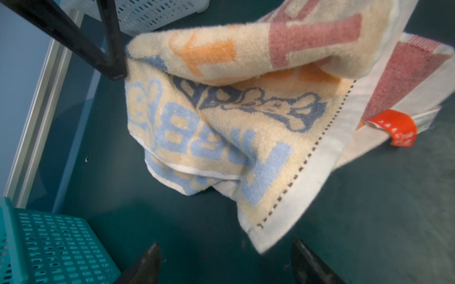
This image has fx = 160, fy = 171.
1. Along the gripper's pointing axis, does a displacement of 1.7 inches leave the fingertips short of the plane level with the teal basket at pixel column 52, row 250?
Yes
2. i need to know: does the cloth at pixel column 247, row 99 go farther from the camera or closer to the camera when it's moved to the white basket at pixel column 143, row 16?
Farther
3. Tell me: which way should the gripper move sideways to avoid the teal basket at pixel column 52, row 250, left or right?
Right
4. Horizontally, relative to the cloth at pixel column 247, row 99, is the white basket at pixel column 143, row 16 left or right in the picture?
Left
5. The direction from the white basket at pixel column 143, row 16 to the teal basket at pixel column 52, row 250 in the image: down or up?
Down
